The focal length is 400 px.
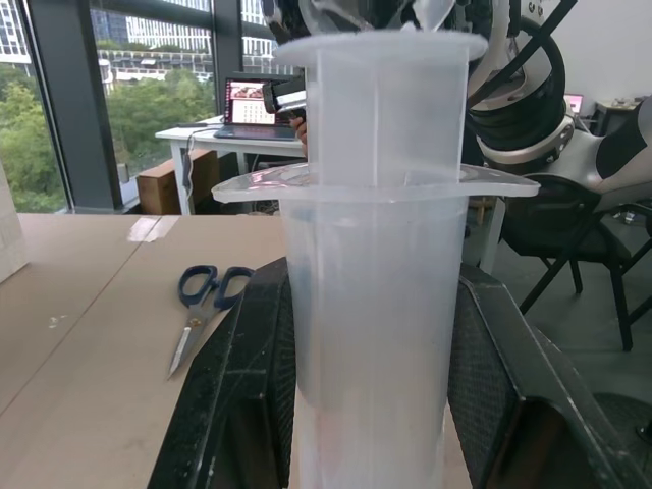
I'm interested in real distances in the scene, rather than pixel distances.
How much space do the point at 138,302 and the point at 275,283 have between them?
0.386m

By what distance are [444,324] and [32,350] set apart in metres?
0.390

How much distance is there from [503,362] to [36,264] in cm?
56.1

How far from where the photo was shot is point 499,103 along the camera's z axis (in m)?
0.277

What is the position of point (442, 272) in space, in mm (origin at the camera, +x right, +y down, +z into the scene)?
(21, 5, 71)

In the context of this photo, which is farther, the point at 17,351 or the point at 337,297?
the point at 17,351

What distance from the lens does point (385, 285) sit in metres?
0.072

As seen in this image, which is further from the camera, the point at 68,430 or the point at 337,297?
the point at 68,430

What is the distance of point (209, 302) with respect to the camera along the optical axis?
0.408m

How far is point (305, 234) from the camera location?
74 mm

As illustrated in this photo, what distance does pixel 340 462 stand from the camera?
8.7 cm

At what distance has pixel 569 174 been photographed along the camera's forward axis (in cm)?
32.0

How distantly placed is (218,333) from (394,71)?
0.052m

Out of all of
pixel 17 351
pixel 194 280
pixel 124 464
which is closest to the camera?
pixel 124 464

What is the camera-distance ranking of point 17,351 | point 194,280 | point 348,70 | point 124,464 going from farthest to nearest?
point 194,280 → point 17,351 → point 124,464 → point 348,70

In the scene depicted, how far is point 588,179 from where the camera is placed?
315mm

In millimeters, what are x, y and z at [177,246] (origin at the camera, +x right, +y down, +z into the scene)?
(-199, 2, 540)

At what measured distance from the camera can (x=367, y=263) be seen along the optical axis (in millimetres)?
72

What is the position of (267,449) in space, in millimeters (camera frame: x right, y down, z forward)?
(-9, 33, 64)

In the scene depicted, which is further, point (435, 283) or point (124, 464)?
point (124, 464)

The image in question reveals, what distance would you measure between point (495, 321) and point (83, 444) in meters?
0.296

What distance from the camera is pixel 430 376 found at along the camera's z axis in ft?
0.259
